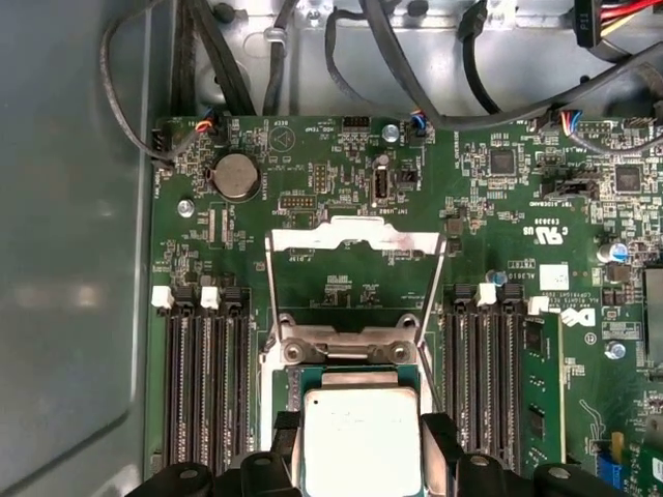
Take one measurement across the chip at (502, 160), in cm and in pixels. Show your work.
Physical size: about 1.2 cm
Opposite edges: (502, 149), (502, 175)
Size in pixels = 175 - 149 = 26 px
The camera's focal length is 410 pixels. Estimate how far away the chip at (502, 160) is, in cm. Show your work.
Distance from the camera = focal length * physical size / size in pixels = 410 * 1.2 / 26 = 18.9 cm
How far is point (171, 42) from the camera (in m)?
0.209
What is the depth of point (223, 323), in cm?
18.2
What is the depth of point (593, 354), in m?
0.183
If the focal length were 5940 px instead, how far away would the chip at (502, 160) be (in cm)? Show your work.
Distance from the camera = focal length * physical size / size in pixels = 5940 * 1.2 / 26 = 274.2 cm
